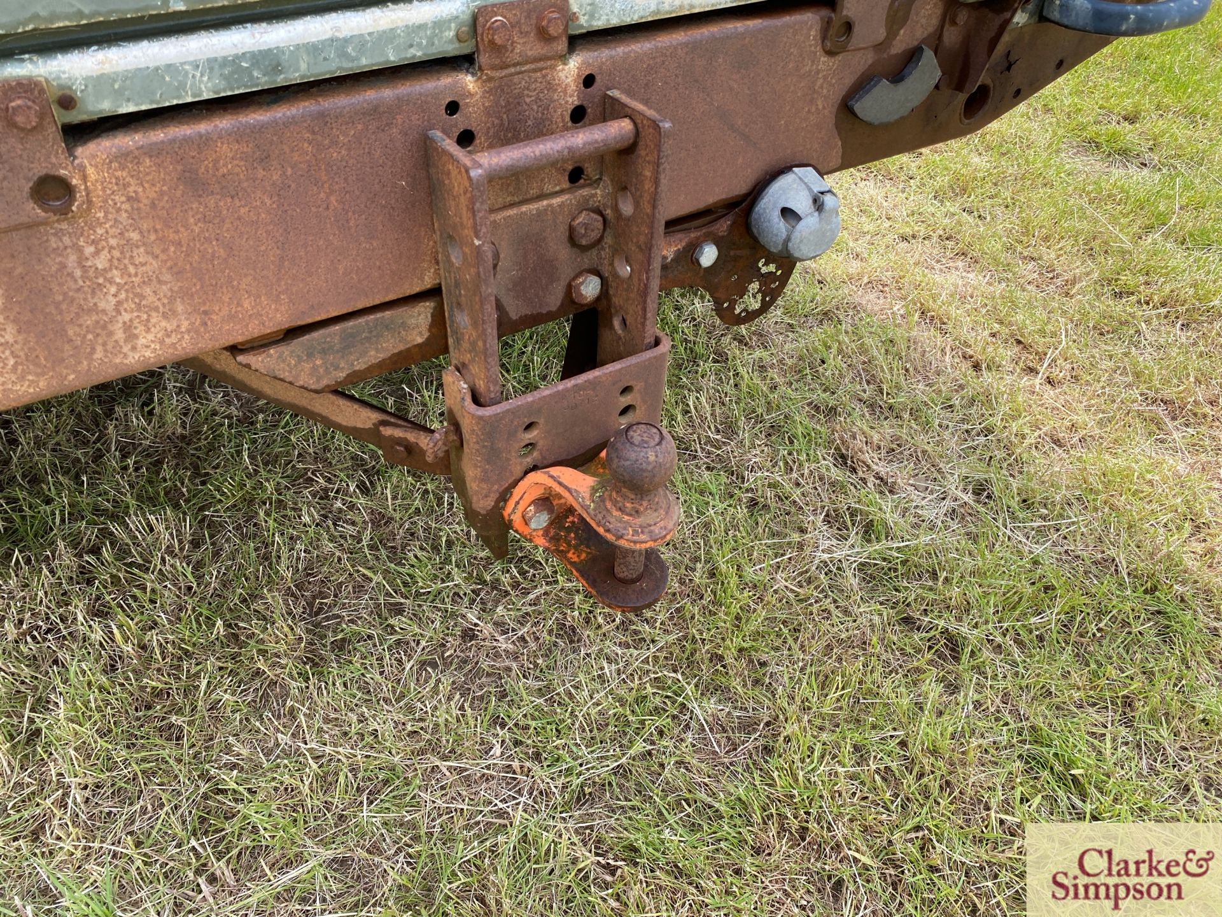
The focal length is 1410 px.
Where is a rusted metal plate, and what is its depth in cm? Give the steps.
Location: (545, 430)
Edge pixels: (455, 482), (667, 355)
Size in pixels = sqrt((667 - 455)**2 + (482 - 355)**2) = 247 px
True size ~ 17.5 cm
Depth = focal length * true size / size in pixels = 1410 * 17.5 / 247 = 99.9 cm
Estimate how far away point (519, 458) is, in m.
0.993
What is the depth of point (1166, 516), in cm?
145.8
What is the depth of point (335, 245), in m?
0.923
